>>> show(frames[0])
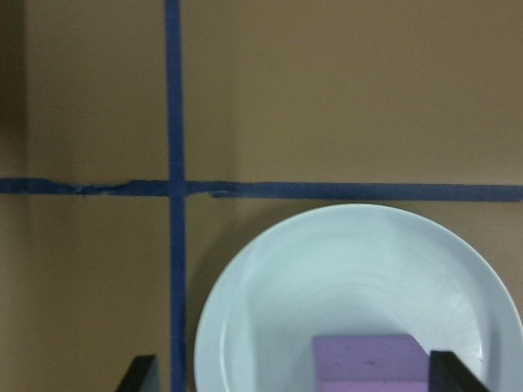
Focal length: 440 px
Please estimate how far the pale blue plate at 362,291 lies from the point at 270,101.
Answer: Roughly 12.4 centimetres.
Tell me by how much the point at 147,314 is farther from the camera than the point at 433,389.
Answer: Roughly 13.1 centimetres.
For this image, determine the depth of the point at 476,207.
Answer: Roughly 25.6 centimetres.
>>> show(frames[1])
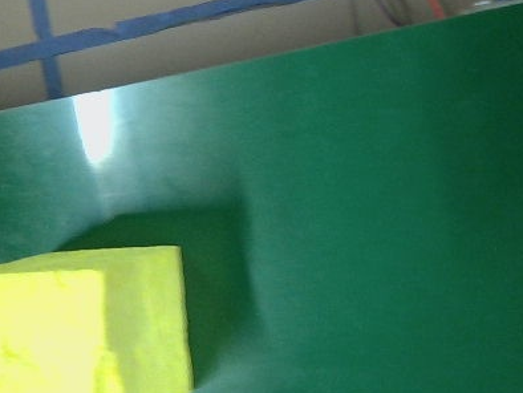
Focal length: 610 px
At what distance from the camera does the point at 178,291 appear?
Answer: Roughly 25.3 centimetres.
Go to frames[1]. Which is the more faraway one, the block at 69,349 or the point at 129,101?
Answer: The point at 129,101.
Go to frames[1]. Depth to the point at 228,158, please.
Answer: Roughly 24.3 centimetres.
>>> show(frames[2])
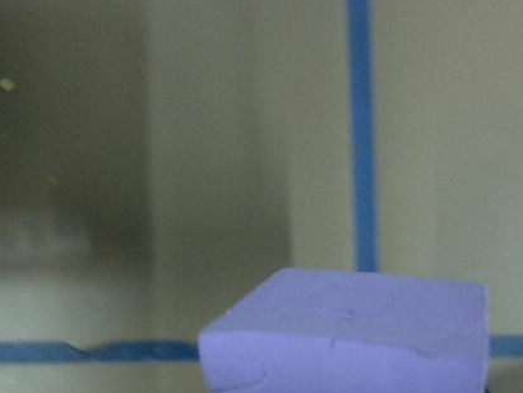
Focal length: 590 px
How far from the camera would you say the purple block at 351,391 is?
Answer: Roughly 13.2 centimetres.
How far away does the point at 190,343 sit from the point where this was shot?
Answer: Roughly 26.5 centimetres.
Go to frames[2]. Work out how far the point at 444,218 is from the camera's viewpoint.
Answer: Roughly 24.6 centimetres.
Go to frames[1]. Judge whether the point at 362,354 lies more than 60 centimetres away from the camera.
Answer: No.
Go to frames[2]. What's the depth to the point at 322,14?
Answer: Roughly 25.3 centimetres.
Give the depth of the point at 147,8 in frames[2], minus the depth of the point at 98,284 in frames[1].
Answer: 5.2 centimetres.
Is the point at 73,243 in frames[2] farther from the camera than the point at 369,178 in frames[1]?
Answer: Yes.
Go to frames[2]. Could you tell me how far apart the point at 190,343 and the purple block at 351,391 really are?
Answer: Roughly 14.5 centimetres.
